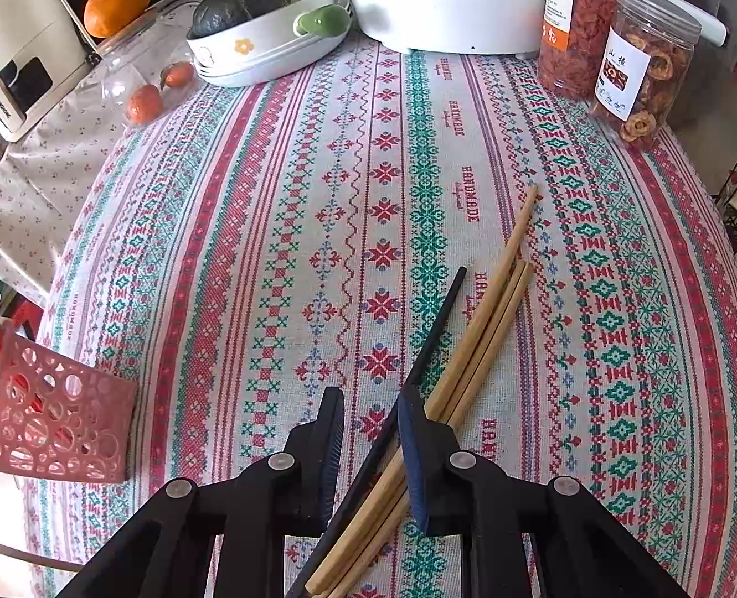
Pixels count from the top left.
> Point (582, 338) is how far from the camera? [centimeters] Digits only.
13.7
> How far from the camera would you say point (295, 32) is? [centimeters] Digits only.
22.0
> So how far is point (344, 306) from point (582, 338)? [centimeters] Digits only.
11.7
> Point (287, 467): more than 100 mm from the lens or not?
no
